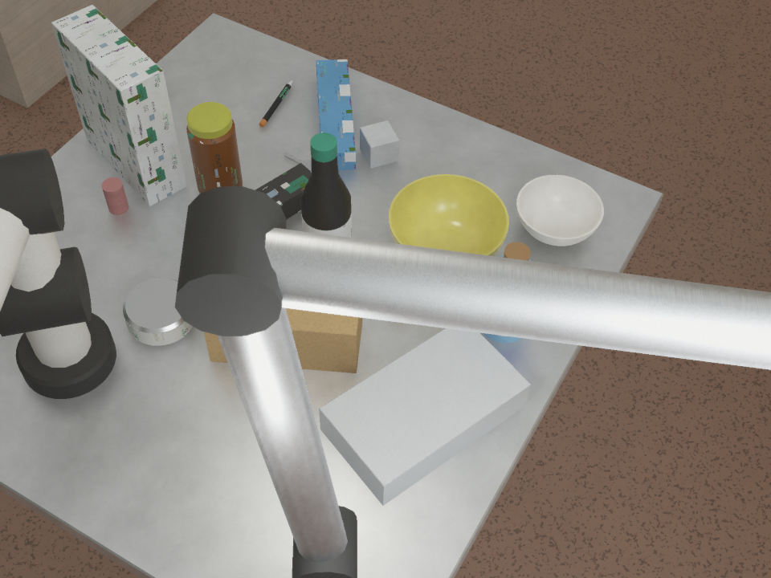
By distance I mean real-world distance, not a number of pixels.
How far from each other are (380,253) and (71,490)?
69.5cm

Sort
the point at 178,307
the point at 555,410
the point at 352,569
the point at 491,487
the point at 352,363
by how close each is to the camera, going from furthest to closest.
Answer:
the point at 555,410 → the point at 352,363 → the point at 491,487 → the point at 352,569 → the point at 178,307

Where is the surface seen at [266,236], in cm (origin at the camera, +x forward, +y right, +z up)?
(51.4, -6.3, 2.8)

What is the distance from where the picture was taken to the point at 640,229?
1.32 m

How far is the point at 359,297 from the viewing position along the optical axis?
1.678 ft

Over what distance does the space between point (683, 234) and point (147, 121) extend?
1.44 meters

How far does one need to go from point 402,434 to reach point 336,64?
0.64m

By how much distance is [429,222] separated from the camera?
131.1 centimetres

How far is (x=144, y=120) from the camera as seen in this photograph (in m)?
1.22

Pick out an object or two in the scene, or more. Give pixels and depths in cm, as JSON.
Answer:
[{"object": "jar", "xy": [214, 146], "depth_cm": 124.8}]

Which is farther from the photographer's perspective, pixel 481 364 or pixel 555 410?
pixel 555 410

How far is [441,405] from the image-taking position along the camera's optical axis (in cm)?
109.0

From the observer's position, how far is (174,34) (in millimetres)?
2665

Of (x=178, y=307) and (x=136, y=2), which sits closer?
(x=178, y=307)

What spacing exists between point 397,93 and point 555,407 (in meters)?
0.80

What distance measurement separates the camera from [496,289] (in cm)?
51.2

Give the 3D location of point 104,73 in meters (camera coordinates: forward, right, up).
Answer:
(1.182, -0.341, 0.262)

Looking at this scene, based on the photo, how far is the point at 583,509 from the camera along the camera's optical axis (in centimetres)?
183.8
